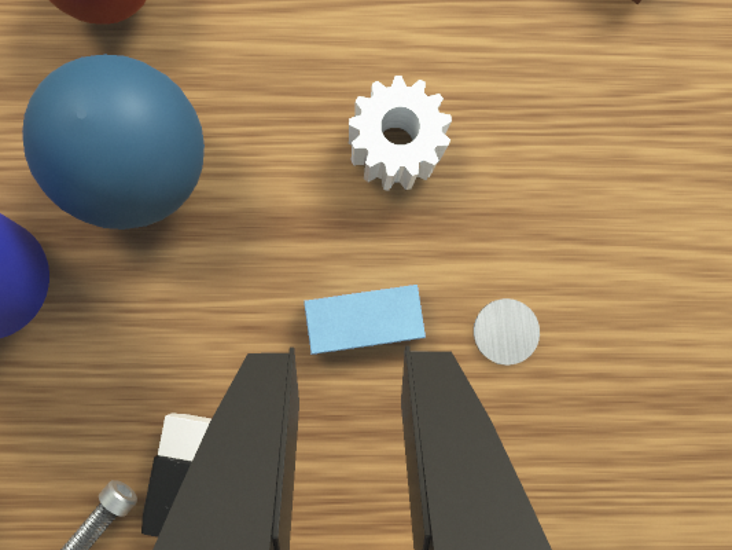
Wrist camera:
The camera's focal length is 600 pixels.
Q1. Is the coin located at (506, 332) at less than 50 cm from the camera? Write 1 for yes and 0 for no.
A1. 1

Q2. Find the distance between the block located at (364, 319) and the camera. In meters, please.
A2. 0.219 m

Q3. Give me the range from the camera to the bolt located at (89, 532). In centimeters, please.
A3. 20.9 cm

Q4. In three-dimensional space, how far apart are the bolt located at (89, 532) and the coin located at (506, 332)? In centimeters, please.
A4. 16.7 cm

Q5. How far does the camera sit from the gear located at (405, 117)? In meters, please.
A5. 0.225 m

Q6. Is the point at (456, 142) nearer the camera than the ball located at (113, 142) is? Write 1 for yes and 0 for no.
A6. 0

